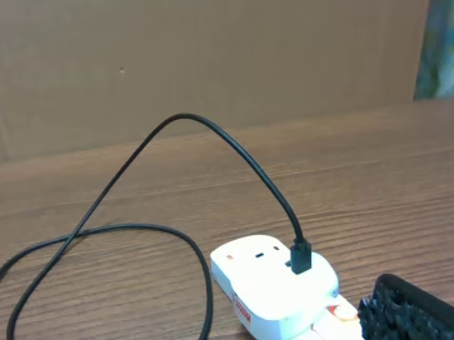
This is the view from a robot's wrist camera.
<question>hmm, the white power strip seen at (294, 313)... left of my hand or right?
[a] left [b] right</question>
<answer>[b] right</answer>
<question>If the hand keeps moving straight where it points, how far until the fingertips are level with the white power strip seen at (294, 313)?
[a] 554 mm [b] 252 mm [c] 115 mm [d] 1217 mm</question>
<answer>[c] 115 mm</answer>
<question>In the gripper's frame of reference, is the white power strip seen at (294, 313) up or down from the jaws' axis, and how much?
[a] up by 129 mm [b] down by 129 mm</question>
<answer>[b] down by 129 mm</answer>
